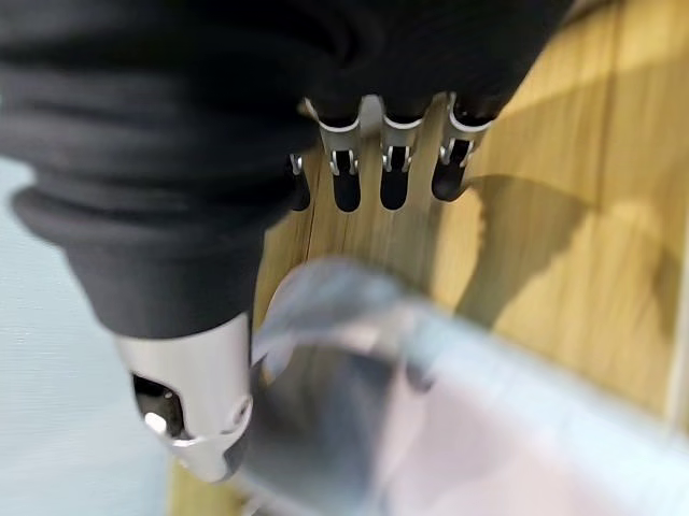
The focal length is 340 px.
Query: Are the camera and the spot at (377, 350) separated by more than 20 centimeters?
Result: nope
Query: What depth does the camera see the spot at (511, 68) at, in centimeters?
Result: 6.5 centimeters
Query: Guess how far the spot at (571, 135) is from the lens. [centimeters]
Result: 11.8 centimeters
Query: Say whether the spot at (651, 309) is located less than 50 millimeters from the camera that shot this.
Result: nope
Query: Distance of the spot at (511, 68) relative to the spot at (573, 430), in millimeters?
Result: 112 millimeters
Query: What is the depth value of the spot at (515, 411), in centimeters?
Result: 12.3 centimeters
